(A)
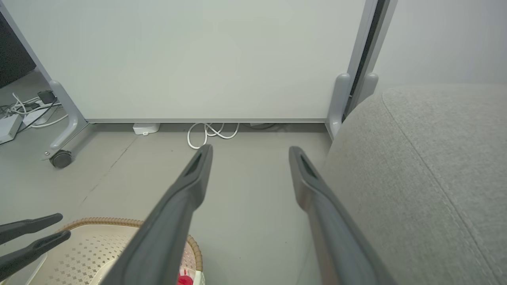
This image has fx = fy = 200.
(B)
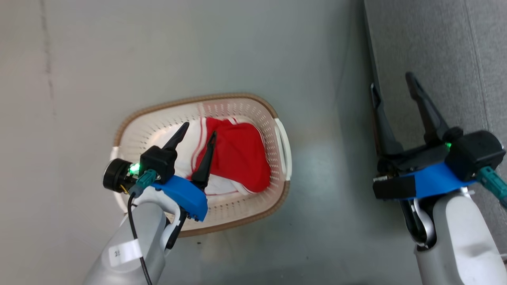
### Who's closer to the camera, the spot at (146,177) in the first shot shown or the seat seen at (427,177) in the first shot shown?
the seat seen at (427,177) in the first shot shown

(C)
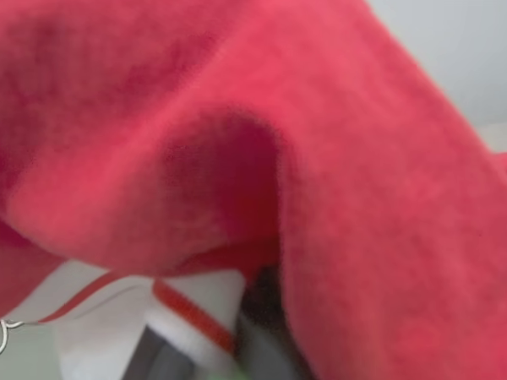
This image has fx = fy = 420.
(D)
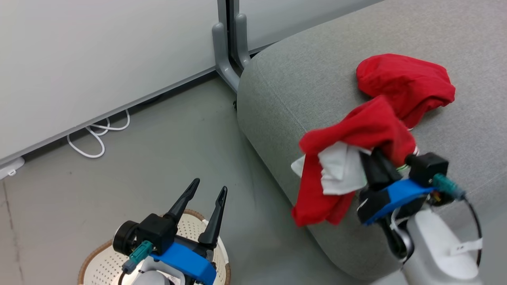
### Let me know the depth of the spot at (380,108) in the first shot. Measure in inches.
10.9 inches

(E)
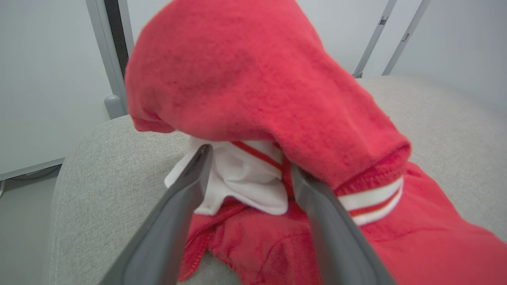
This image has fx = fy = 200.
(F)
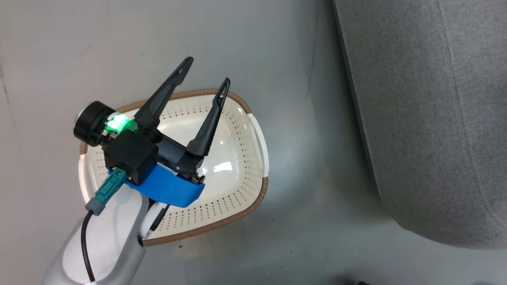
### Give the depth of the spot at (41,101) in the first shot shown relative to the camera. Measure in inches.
38.3 inches

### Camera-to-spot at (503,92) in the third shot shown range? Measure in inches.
36.6 inches

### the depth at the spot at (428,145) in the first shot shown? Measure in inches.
7.7 inches

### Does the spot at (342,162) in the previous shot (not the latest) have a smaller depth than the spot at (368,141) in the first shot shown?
yes

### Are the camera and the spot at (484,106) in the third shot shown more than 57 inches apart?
no

